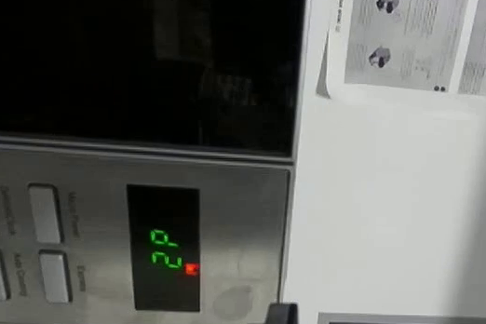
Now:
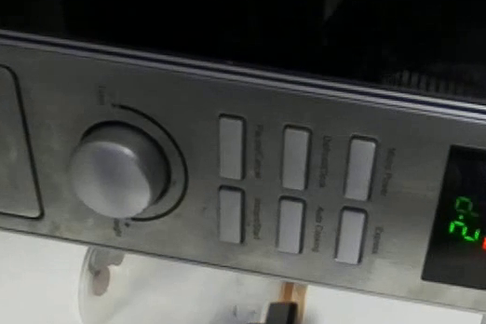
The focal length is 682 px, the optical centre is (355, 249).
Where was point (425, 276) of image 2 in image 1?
[138, 306]
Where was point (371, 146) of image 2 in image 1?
[49, 192]
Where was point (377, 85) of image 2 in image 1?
[39, 135]
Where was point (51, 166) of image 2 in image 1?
out of view
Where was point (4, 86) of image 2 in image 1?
out of view
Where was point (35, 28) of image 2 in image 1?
out of view
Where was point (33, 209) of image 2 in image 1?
out of view
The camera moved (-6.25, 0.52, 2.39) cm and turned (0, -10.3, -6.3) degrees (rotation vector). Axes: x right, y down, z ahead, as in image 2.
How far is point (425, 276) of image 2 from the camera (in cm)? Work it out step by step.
In image 1: (138, 306)
Lens distortion: small
Without the rotation = (138, 306) rotated by (0, 10.3, 6.3) degrees = (262, 287)
Shift in x = 262 - 425 = -163 px
Pixels from centre = 262 - 355 = -93 px
Depth = (focal length * move right - pixels from centre * move ahead) / shift = (682 * (-6.25) - (-93) * 2.39) / (-163) = (-4262.5 - (-222.27)) / (-163) = -4040.23 / (-163) = 24.8 cm
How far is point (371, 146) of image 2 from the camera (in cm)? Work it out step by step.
In image 1: (49, 192)
Lens distortion: small
Without the rotation = (49, 192) rotated by (0, 10.3, 6.3) degrees = (194, 171)
Shift in x = 194 - 371 = -177 px
Pixels from centre = 194 - 355 = -161 px
Depth = (focal length * move right - pixels from centre * move ahead) / shift = (682 * (-6.25) - (-161) * 2.39) / (-177) = (-4262.5 - (-384.79)) / (-177) = -3877.71 / (-177) = 21.9 cm
